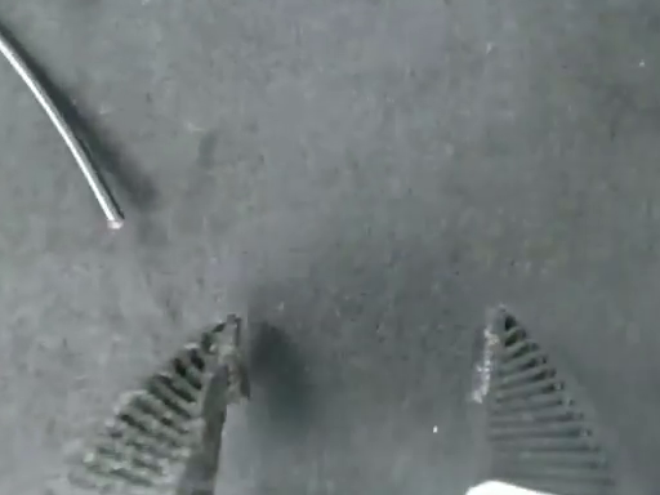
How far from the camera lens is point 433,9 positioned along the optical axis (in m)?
0.127

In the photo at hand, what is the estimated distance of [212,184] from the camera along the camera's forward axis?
12.5 cm

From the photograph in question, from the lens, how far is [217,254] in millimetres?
126

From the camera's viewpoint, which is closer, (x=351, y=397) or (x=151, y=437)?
(x=151, y=437)

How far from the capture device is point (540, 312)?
13.3 centimetres

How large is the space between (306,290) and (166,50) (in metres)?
0.059

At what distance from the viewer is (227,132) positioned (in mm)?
125

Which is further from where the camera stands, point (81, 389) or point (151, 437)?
point (81, 389)

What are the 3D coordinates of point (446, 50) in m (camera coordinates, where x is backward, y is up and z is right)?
(-0.128, 0.042, 0.025)

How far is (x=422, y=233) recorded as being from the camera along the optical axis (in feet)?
0.427

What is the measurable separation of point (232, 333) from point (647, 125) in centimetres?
10.1

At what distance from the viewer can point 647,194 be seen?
0.441ft

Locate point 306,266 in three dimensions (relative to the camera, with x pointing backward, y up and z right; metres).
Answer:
(-0.128, -0.004, -0.005)

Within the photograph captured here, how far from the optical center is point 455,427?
0.436ft

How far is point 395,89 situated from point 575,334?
0.068 metres

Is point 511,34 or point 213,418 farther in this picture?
point 511,34

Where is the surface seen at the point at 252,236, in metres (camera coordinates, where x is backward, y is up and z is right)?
(-0.126, 0.002, -0.017)

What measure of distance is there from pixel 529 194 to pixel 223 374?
0.077 m

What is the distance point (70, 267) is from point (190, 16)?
59 millimetres

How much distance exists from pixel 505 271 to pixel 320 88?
0.057m

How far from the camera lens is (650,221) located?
135mm
